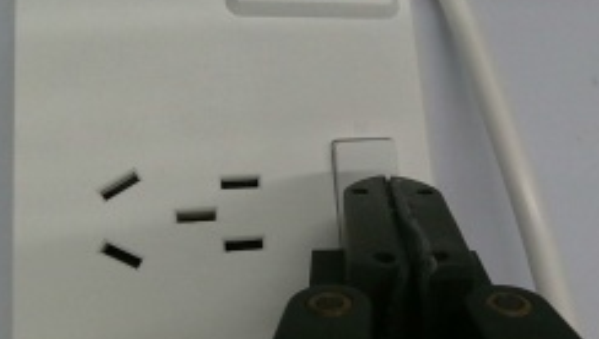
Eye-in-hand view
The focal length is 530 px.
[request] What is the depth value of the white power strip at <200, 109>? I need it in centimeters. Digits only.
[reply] 11.5
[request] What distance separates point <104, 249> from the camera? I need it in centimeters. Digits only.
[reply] 10.6
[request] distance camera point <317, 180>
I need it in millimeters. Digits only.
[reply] 113
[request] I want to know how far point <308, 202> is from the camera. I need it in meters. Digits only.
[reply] 0.111
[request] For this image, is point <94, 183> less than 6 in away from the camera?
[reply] Yep
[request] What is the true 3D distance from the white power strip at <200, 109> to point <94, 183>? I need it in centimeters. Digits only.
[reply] 2.5
